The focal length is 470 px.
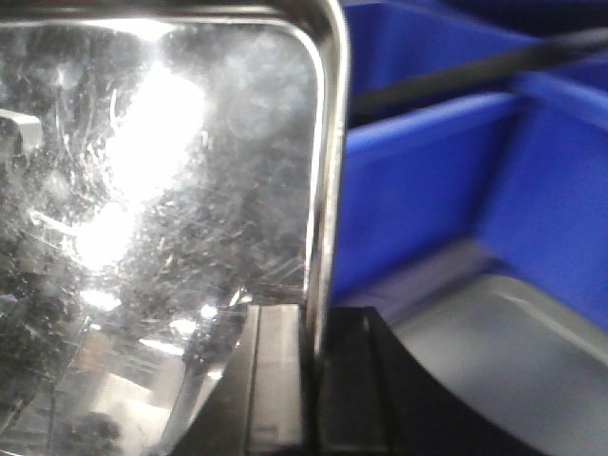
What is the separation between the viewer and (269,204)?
0.144 m

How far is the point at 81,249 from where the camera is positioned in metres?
0.153

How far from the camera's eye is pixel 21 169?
0.506ft

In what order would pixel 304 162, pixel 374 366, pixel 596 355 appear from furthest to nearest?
pixel 596 355 → pixel 304 162 → pixel 374 366

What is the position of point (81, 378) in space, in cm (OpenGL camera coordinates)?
(-7.3, -5.4, -15.4)

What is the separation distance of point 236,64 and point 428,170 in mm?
278

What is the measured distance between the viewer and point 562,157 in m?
0.374

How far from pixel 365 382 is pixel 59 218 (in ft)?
0.385

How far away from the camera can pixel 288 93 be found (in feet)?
0.450

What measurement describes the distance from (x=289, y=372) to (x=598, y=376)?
370 mm

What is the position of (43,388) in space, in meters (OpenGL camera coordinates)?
(-0.085, -0.057, -0.153)

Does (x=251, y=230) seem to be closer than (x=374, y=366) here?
No

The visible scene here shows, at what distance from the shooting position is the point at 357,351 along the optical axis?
91mm

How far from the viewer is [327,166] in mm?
124

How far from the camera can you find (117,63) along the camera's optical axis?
0.149 meters

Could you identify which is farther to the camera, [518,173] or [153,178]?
[518,173]

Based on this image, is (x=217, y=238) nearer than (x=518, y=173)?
Yes

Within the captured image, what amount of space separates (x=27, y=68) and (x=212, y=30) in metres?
0.065

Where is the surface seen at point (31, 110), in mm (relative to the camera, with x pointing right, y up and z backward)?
(-89, 33, -154)

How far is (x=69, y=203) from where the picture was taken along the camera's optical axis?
0.500 feet

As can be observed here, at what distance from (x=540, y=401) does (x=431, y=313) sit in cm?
10.0

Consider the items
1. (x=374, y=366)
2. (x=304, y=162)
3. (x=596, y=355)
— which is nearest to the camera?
(x=374, y=366)

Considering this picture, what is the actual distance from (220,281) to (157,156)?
44 mm
